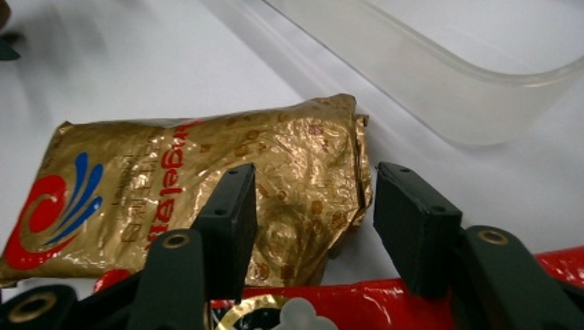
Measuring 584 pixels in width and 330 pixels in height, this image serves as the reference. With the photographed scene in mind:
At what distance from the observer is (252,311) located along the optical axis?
90mm

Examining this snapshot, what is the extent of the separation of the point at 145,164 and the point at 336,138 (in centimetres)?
8.7

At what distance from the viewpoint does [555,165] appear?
117 millimetres

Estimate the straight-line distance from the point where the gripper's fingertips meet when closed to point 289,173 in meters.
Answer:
0.01

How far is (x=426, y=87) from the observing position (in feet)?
0.48

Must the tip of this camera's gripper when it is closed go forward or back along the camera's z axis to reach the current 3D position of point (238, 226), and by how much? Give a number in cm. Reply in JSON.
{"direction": "back", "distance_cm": 4.2}

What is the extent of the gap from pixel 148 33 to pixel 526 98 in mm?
254

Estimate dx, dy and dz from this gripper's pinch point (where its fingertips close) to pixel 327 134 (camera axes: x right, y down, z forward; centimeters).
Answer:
(0.6, -2.1, 0.7)

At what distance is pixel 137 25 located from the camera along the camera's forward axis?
24.6 centimetres

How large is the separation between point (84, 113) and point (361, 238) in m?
0.21

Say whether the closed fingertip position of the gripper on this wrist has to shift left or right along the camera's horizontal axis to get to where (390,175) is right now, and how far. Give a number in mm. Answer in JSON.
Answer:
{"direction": "right", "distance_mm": 20}

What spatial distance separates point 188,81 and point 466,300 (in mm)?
191

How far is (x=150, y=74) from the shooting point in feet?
0.69

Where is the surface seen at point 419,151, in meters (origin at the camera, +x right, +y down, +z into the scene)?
(0.058, -0.006, 0.134)

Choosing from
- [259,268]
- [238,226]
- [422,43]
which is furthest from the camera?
[422,43]

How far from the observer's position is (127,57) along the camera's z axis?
229mm

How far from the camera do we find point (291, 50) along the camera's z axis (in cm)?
18.5

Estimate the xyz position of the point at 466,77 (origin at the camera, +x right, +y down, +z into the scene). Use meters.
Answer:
(0.085, -0.043, 0.144)

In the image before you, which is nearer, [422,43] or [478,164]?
[478,164]

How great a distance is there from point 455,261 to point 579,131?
10.3 cm

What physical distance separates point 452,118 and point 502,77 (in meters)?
0.03

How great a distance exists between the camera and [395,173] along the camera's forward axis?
87 mm

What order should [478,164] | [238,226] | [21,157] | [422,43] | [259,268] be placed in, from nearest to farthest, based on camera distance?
[238,226], [259,268], [478,164], [422,43], [21,157]

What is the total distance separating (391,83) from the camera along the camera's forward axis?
0.490 ft

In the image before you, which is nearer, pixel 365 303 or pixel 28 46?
pixel 365 303

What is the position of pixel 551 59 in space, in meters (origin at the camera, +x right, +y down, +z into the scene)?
(0.121, -0.049, 0.138)

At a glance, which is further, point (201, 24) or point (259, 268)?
point (201, 24)
